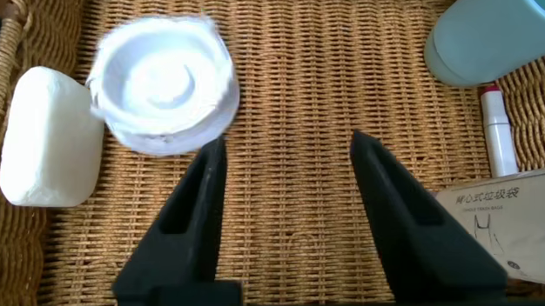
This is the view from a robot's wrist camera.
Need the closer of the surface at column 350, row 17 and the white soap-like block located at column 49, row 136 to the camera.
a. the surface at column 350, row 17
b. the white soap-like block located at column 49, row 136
b
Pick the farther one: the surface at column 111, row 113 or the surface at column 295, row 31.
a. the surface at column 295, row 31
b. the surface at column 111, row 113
a
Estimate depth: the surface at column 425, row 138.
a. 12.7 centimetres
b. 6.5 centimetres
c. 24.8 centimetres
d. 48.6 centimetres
c
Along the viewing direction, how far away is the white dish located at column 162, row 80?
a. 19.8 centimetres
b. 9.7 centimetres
a
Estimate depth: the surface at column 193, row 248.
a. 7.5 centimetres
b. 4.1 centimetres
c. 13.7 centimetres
a
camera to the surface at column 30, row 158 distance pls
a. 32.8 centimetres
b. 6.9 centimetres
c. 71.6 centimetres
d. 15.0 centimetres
d
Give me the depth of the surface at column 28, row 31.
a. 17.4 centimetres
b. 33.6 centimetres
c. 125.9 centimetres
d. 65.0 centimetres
a
